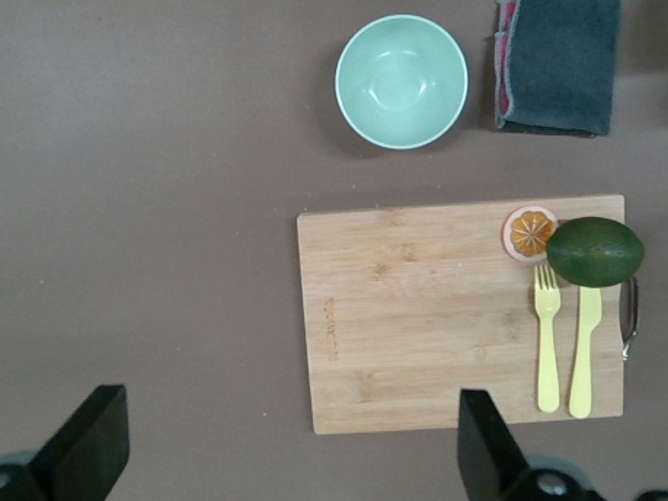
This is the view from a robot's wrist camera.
Q1. What's the remaining forward stroke to the board located at <419, 328> in inches? A rough figure will do.
A1. Approximately 16 in

Q2. Left or right: which way must the jaws travel to line up with the board located at <419, 328>?
A2. Right

